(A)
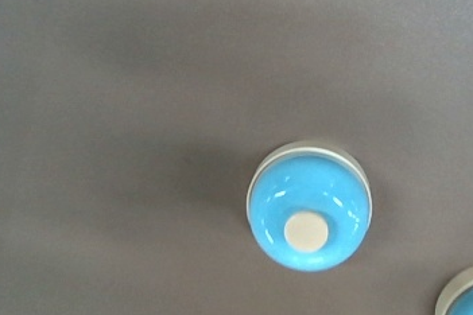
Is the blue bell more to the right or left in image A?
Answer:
Right
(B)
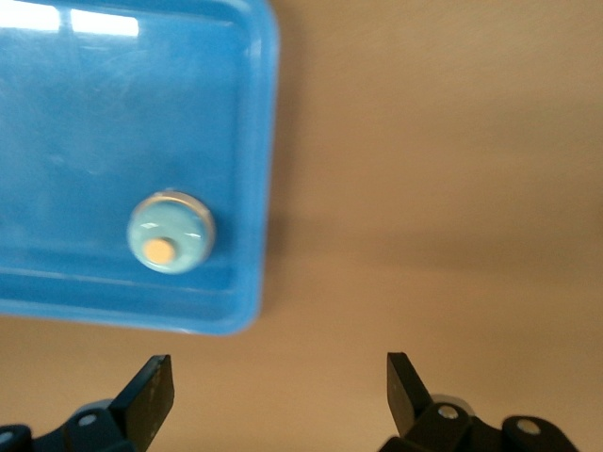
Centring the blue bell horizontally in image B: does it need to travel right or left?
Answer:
Right
